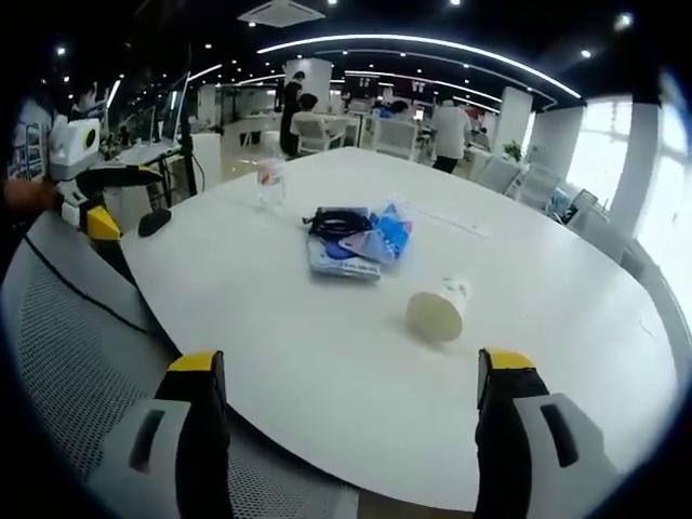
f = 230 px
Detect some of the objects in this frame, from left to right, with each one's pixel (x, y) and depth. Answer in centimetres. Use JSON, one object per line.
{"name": "gray mesh chair", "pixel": [315, 136], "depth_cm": 279.3}
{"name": "black coiled cable", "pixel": [330, 225], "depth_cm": 43.1}
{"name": "blue plastic packet", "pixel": [389, 236], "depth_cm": 39.8}
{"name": "gray mesh chair", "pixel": [394, 137], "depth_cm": 231.0}
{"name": "white paper cup", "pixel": [437, 316], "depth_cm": 25.2}
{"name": "gray mesh chair", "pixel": [498, 175], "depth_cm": 132.2}
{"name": "green potted plant", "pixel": [513, 149], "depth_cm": 256.5}

